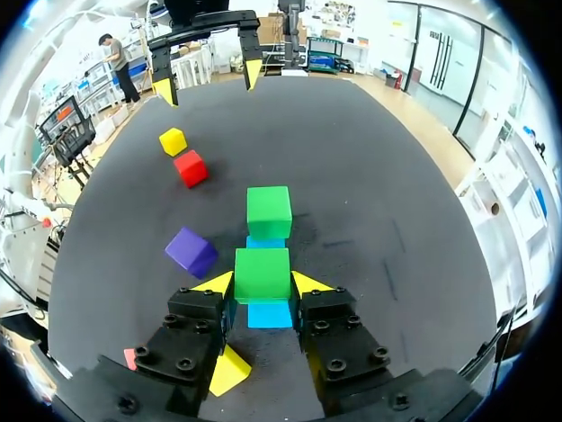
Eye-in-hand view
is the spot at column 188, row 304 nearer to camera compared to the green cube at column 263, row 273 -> Yep
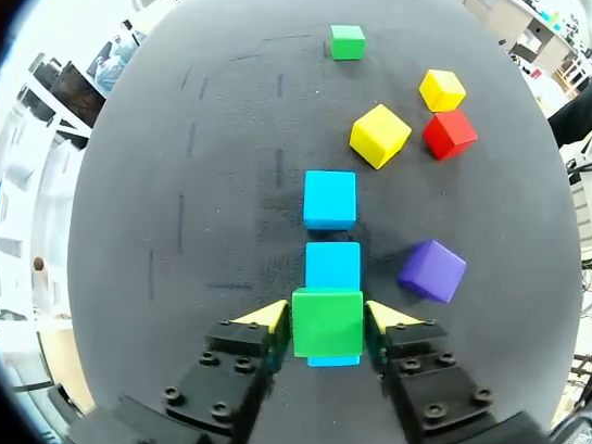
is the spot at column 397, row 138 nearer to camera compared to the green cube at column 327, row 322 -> Nope
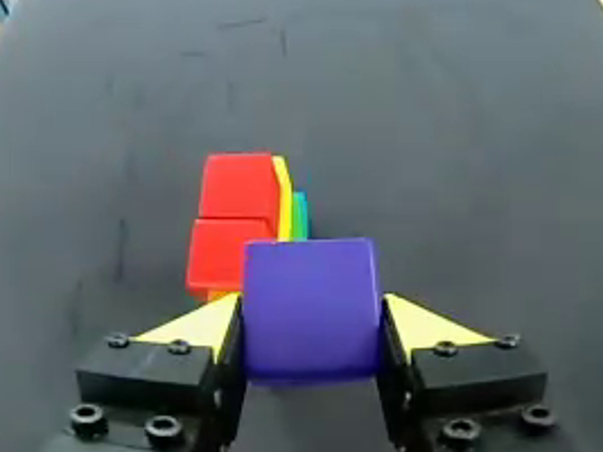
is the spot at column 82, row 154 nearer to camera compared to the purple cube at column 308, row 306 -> Nope
